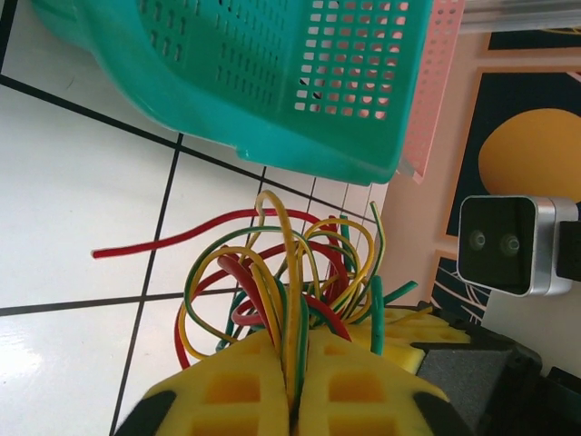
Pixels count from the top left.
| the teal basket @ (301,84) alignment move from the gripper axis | 0.8 centimeters to the right / 4.0 centimeters up |
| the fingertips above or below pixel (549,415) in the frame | above |
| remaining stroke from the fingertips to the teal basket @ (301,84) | 25.6 centimeters |
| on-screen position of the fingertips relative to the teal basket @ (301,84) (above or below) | below |
